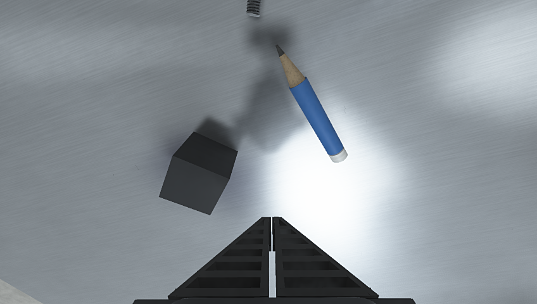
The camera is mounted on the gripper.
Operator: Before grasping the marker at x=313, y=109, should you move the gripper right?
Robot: yes
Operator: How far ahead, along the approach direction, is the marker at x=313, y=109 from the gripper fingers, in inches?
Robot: 0.9 inches
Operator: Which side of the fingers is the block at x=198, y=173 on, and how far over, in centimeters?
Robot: left by 4.6 centimeters
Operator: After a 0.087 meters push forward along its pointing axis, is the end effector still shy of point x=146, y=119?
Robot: no
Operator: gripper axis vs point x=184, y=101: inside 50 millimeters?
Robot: no
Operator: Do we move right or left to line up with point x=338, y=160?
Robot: right
